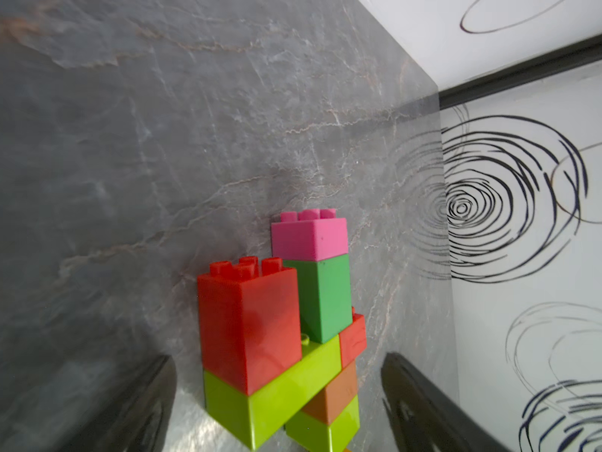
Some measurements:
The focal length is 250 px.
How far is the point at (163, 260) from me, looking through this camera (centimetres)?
9.7 centimetres.
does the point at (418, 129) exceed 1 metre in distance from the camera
Nope.
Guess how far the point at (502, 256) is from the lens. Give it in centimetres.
54.7 centimetres.
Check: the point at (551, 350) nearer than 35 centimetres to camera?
Nope.
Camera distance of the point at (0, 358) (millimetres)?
61 millimetres.
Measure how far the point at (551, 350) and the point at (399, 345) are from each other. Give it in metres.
0.425 metres.
